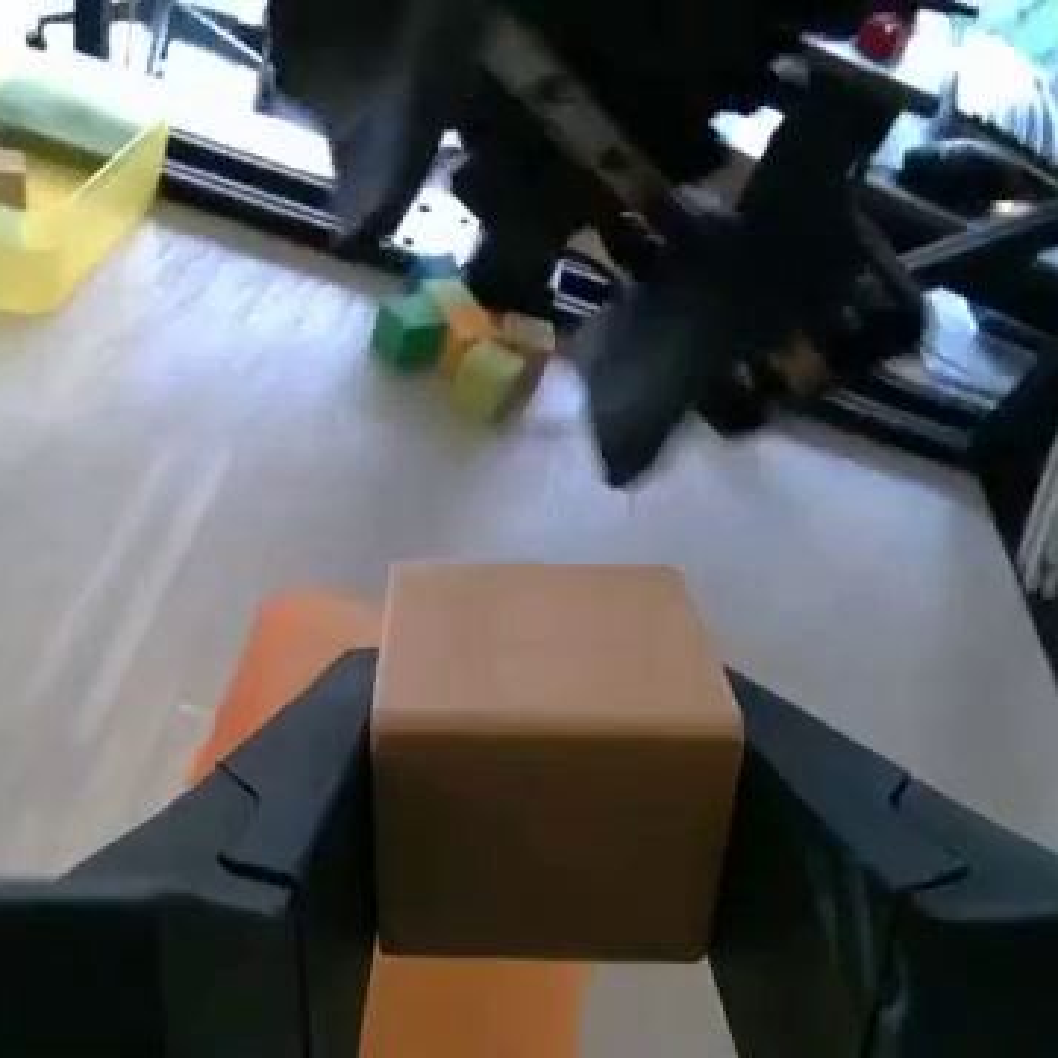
From the image, the width of the tan block at column 556, row 756 is estimated at 3 cm.
Seen from the camera, the tan block at column 556, row 756 lies at a depth of 8 cm.
